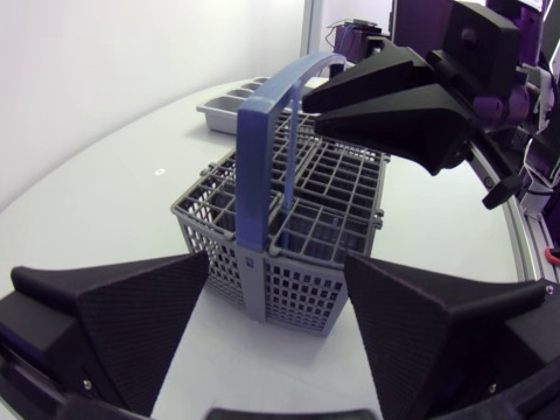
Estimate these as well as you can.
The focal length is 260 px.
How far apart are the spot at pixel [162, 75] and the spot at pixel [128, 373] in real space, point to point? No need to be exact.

Around 775 mm.

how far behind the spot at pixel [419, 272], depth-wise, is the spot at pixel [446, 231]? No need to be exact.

Around 279 mm.

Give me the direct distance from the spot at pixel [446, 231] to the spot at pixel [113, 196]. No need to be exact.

Around 529 mm.

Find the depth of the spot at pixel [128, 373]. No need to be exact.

Around 51 mm.

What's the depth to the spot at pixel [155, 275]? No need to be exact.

Around 69 mm.

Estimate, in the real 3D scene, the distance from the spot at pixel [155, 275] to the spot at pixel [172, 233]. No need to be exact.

Around 281 mm.

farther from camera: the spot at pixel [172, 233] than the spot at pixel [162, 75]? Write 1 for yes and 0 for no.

0

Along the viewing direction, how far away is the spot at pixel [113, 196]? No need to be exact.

Around 375 mm.

